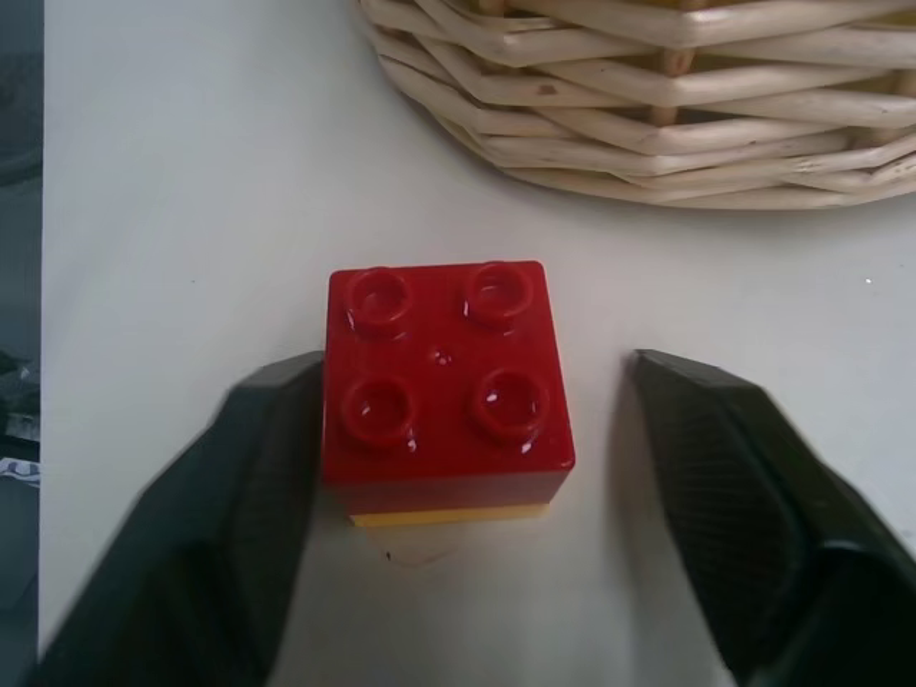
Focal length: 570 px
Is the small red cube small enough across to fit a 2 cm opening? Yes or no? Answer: no
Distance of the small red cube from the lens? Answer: ~7.8 cm
